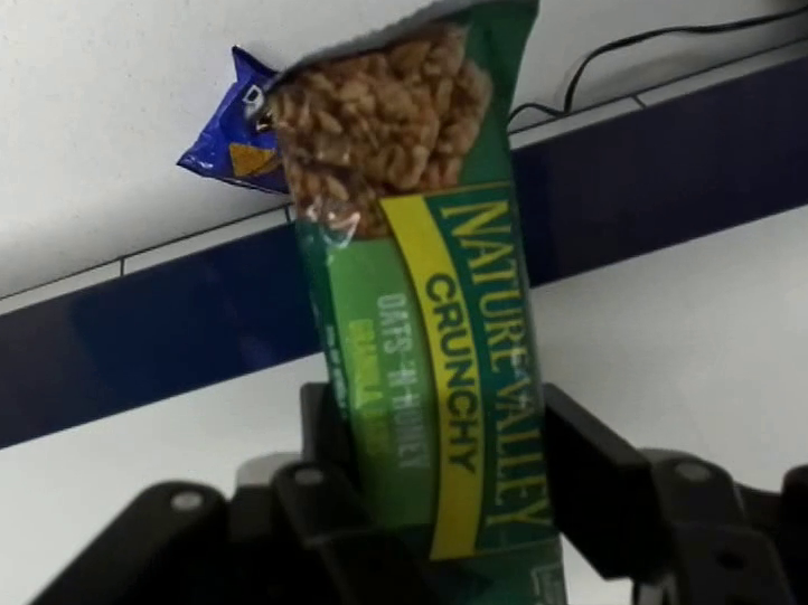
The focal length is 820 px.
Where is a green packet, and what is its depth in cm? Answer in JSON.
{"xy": [390, 109], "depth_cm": 14.0}
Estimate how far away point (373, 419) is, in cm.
14.5
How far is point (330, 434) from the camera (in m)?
0.146
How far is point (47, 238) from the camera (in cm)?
94.2
